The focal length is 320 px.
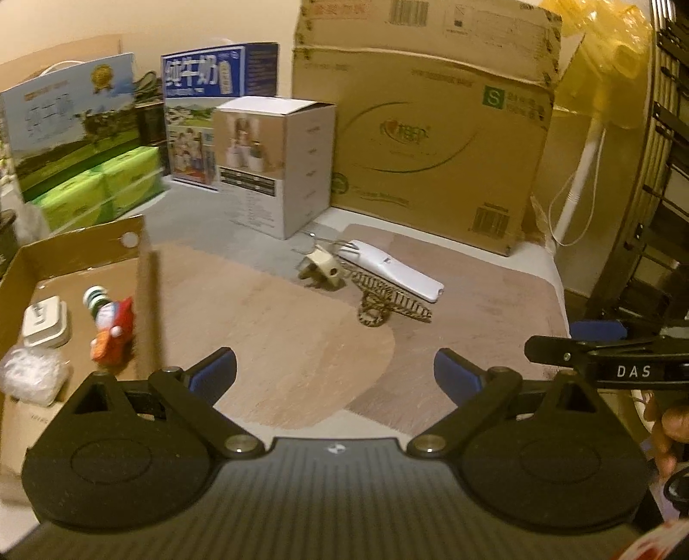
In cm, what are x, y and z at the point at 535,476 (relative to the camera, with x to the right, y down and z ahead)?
(3.8, 3.9, 4.3)

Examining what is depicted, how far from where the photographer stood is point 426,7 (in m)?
0.32

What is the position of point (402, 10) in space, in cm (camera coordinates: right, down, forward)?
(9.3, -36.5, 33.1)

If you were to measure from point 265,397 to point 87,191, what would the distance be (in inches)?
17.47

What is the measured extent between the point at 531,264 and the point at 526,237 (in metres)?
0.09

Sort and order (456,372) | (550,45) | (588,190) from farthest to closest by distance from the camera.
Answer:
(588,190), (550,45), (456,372)

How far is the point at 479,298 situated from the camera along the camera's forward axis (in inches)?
15.21

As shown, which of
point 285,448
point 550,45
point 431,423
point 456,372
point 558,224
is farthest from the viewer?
point 558,224

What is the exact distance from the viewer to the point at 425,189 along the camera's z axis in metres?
0.47

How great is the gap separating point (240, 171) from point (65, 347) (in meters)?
0.33

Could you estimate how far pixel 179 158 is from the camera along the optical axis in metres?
0.57

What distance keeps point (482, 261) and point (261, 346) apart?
0.34 meters

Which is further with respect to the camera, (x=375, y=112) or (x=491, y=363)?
(x=375, y=112)

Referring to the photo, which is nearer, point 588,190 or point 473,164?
point 473,164

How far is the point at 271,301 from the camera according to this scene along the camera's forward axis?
0.36 metres

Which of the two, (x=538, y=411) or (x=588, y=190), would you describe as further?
(x=588, y=190)

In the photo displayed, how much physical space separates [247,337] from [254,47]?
0.43 meters

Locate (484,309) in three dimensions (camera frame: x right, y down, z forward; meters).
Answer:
(0.185, 0.046, 0.370)

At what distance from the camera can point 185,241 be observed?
437 millimetres

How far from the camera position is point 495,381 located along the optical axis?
0.08 metres

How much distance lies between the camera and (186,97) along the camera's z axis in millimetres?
481

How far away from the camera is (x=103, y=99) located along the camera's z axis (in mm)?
398

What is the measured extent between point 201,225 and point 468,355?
42.0cm
